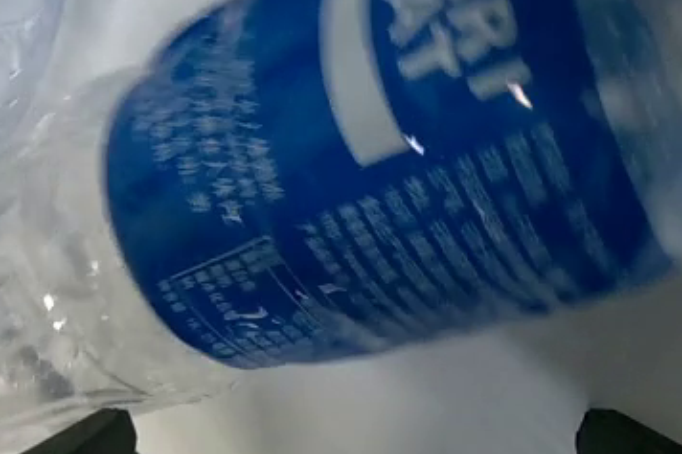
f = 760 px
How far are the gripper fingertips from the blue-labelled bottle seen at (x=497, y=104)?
Roughly 0.084 m

